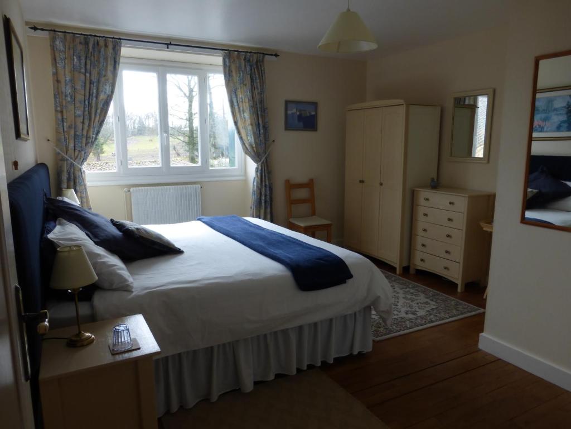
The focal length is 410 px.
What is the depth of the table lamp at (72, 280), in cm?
157.1
